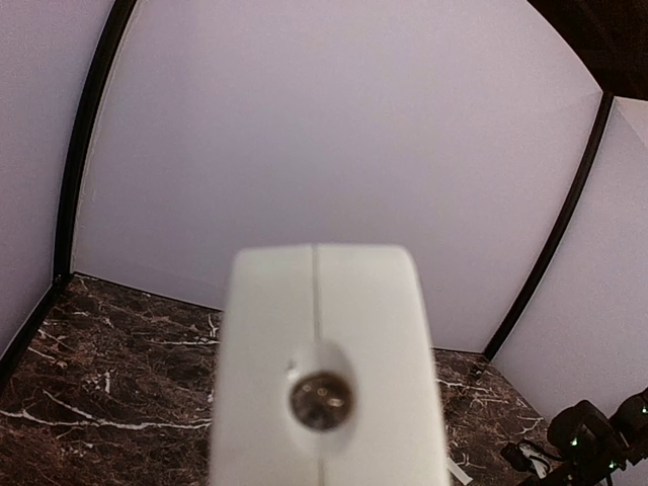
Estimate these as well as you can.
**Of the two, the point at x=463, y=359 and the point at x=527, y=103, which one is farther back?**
The point at x=463, y=359

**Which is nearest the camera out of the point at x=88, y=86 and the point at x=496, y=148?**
The point at x=88, y=86

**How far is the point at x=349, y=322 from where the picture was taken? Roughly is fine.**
Roughly 0.07 m

